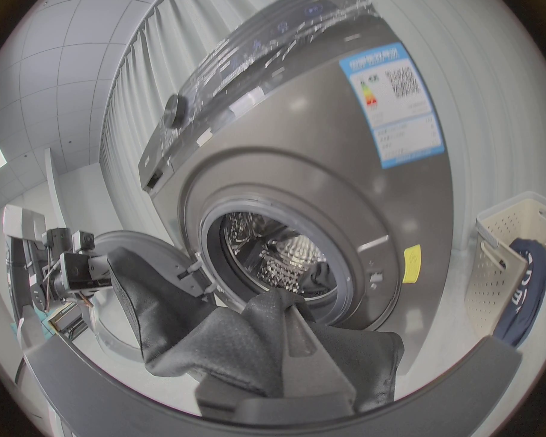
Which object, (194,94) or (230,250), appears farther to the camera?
(230,250)

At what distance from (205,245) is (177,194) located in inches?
4.97

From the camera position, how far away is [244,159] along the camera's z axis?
0.198m

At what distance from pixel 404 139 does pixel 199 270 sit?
0.471m

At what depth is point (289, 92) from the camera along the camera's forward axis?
13.0cm

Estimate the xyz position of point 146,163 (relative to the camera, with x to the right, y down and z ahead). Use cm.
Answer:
(-32.0, -13.7, 31.2)

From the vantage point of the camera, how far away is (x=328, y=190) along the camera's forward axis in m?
0.166

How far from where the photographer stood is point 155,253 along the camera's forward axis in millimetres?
318

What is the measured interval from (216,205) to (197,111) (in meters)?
0.151

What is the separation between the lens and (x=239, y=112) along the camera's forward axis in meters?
0.161

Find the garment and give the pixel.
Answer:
[221, 338]

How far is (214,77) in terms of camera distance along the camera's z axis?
0.487 feet

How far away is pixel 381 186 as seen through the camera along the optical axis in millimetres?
133

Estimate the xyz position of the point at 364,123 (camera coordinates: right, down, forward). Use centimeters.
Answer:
(8.4, -8.7, 11.6)

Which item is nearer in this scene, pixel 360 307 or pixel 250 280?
pixel 360 307

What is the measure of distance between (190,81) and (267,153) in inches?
7.17

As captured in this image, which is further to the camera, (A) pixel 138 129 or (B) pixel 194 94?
(A) pixel 138 129

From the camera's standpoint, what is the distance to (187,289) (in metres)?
0.352
